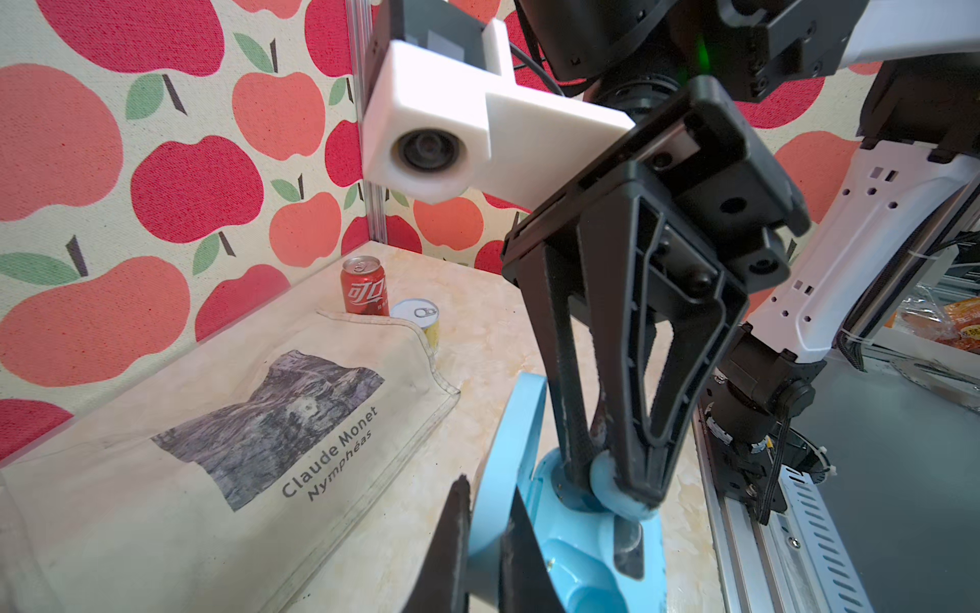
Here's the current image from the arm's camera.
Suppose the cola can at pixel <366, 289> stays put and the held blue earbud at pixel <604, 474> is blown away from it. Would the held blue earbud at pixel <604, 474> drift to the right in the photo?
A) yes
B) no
A
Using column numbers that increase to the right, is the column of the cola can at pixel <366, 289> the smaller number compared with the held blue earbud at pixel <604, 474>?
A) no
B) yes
B
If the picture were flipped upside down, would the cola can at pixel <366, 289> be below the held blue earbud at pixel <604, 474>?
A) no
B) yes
B
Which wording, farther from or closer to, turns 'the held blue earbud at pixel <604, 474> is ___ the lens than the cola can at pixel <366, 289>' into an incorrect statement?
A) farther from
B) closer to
A
